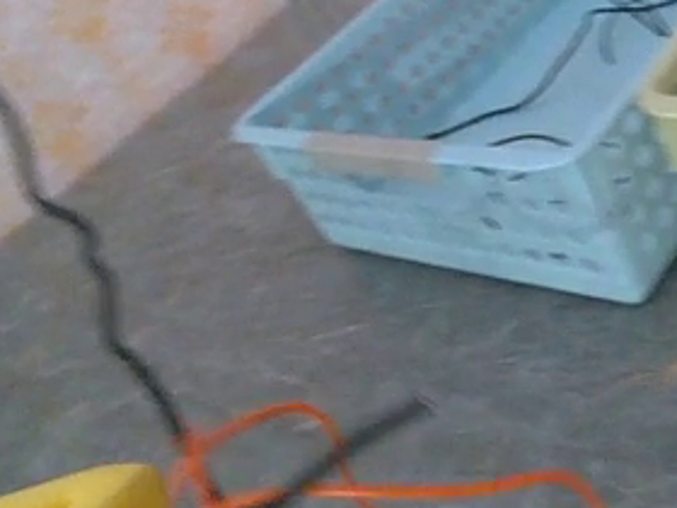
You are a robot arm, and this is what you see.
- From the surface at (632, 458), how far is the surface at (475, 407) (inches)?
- They're about 2.8 inches apart.
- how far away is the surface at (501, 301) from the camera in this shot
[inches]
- It's about 15.9 inches away.
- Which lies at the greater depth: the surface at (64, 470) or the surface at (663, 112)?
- Looks like the surface at (64, 470).
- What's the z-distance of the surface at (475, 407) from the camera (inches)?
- About 14.3 inches from the camera.
